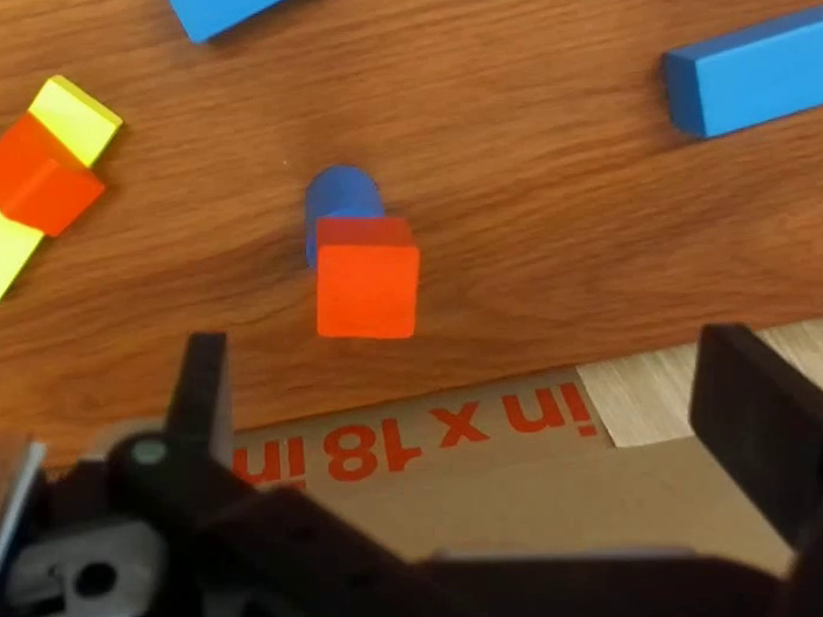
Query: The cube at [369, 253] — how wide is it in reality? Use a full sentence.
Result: The cube at [369, 253] is approximately 0.028 m in width.
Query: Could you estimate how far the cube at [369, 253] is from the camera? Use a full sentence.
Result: The distance from the camera to the cube at [369, 253] is 0.237 m.
